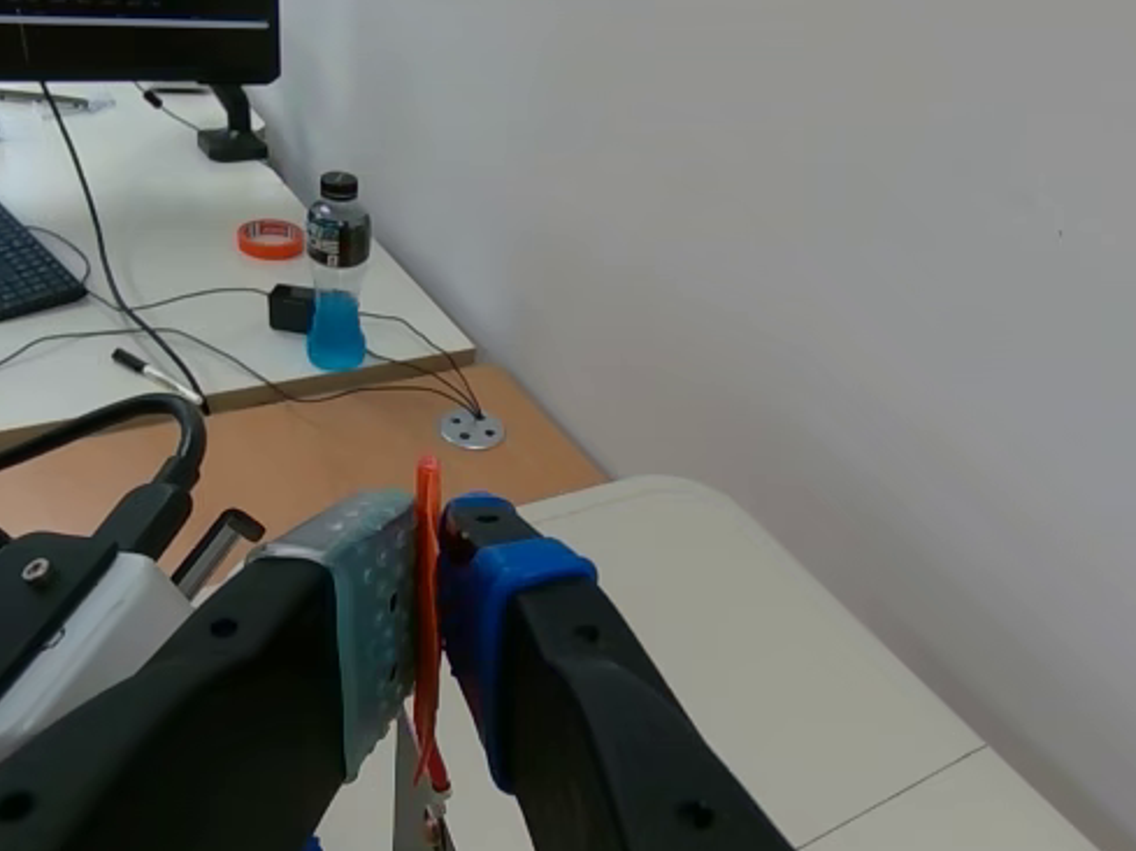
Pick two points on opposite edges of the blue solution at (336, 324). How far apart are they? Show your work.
Actual size ≈ 9.1 cm
Opposite edges: (336, 291), (336, 370)
Size in the image = 370 - 291 = 79 px
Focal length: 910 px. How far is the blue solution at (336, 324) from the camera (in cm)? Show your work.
Distance = focal length * actual size / size in the image = 910 * 9.1 / 79 = 104.8 cm
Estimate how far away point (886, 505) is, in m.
0.70
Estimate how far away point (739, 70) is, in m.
0.71
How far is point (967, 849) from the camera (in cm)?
45.5
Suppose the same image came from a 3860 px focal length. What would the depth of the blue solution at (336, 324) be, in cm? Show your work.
Distance = focal length * actual size / size in the image = 3860 * 9.1 / 79 = 444.6 cm
